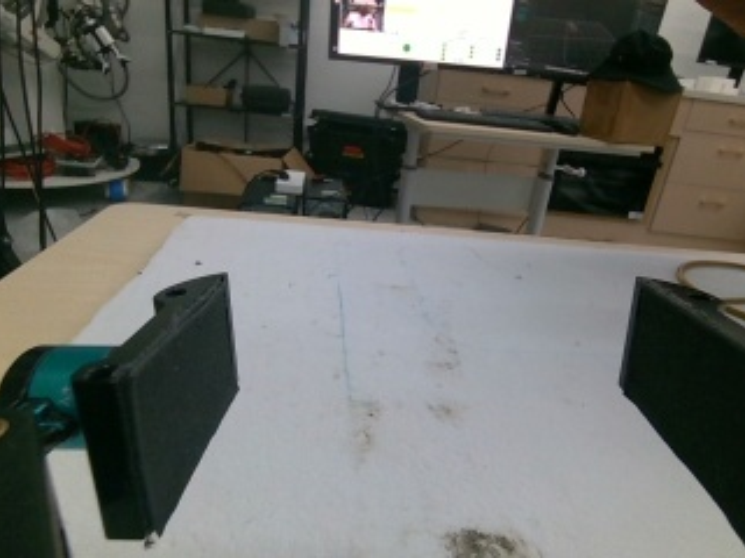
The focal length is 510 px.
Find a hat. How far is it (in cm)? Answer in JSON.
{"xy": [639, 61], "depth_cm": 151.2}
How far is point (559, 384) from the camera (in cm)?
27.1
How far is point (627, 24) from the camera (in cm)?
179.0
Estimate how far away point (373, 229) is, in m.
0.49
